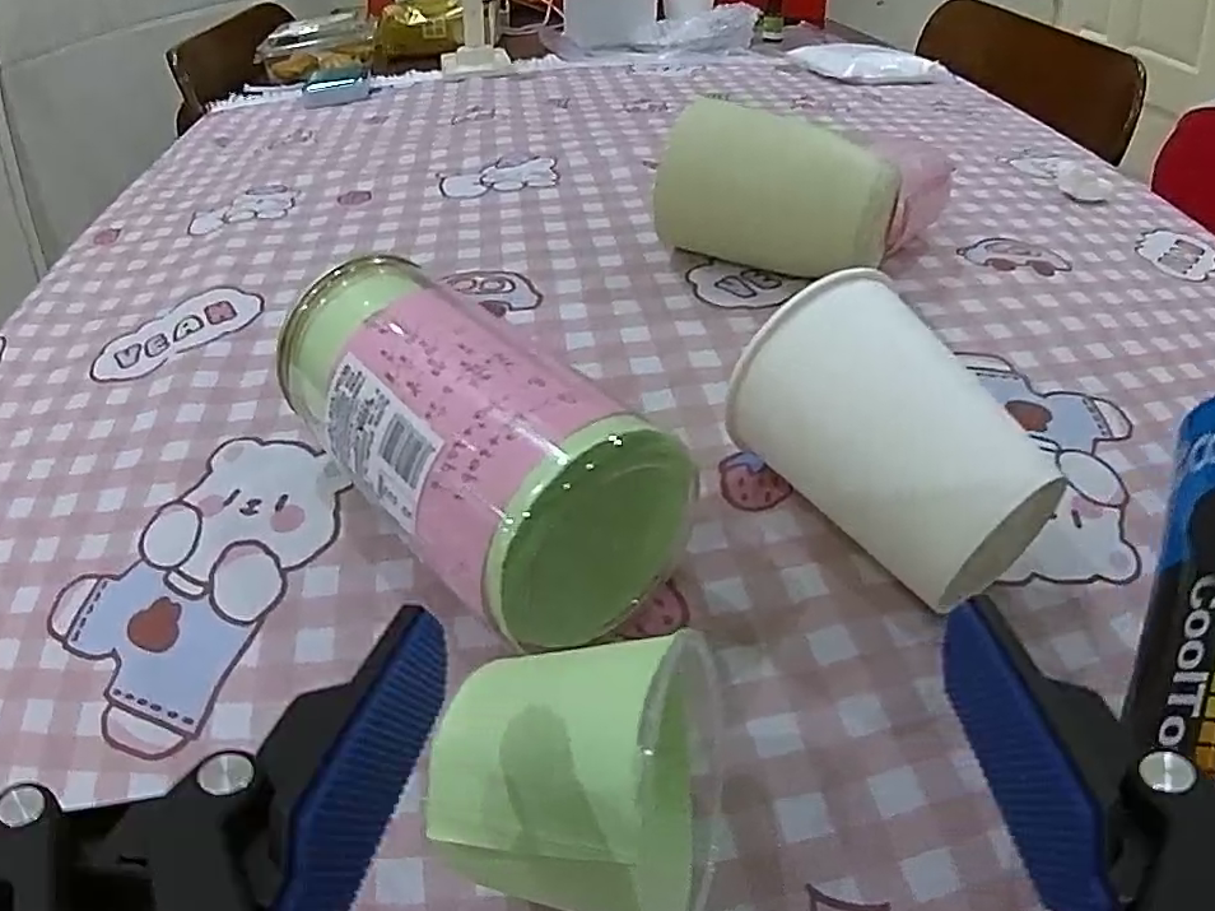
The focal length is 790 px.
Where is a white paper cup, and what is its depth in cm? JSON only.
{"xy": [843, 390], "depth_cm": 21.3}
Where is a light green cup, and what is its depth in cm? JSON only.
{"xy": [573, 770], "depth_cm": 11.8}
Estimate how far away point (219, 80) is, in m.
0.700
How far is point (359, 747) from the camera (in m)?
0.083
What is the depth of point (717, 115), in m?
0.347
